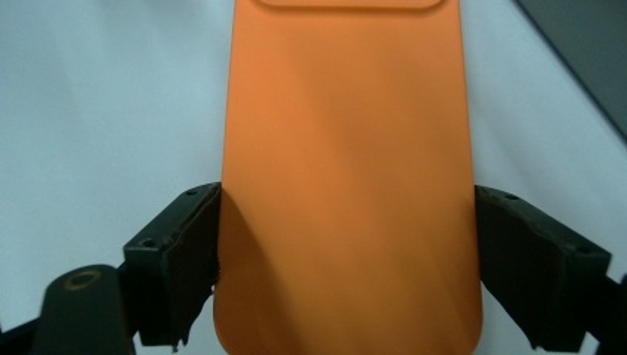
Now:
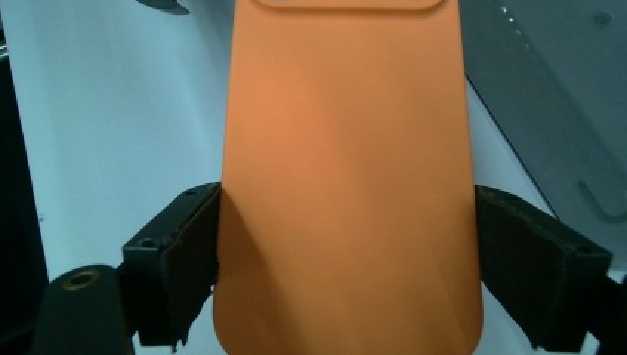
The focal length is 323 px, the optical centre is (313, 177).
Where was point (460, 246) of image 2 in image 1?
moved
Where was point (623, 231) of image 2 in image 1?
out of view
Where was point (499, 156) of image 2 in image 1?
out of view
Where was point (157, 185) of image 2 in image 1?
hidden
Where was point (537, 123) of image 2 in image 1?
out of view
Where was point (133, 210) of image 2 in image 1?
hidden
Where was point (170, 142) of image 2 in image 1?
hidden
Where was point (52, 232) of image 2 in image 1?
out of view
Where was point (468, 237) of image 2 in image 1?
moved
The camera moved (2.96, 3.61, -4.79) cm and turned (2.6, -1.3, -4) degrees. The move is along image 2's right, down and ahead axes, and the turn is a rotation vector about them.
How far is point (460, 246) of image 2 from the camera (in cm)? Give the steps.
In image 1: it moved, so can't triangulate
Depth by eye ≈ 7.8 cm
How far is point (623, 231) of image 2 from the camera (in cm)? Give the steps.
In image 1: out of view, so can't triangulate
Depth by eye ≈ 14.3 cm
